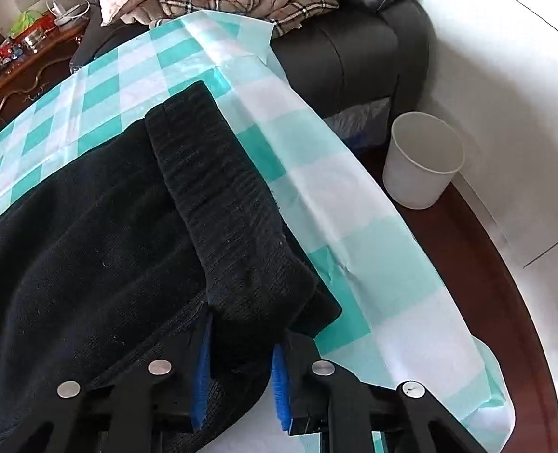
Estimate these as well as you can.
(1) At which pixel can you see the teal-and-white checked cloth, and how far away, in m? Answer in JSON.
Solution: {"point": [334, 218], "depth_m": 0.178}
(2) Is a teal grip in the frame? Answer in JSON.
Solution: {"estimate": false}
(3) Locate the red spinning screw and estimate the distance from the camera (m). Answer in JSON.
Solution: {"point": null, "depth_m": null}
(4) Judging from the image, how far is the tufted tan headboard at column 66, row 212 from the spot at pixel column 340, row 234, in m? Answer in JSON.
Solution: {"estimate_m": null}
